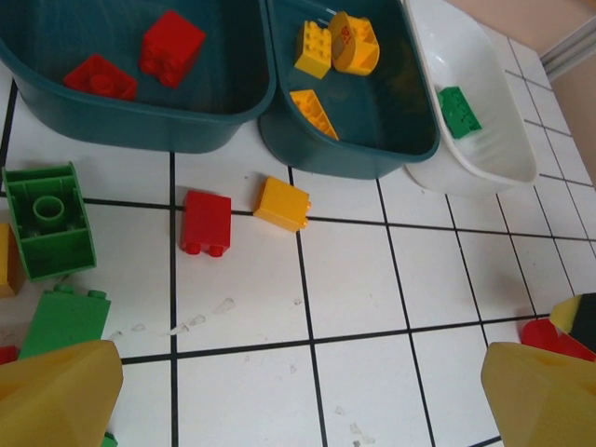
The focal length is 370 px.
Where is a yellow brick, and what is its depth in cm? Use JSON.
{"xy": [282, 203], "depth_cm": 28.8}
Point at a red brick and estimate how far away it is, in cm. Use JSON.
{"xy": [206, 222], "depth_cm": 25.2}
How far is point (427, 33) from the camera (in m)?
0.466
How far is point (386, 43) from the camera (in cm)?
39.5
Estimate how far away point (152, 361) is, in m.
0.220
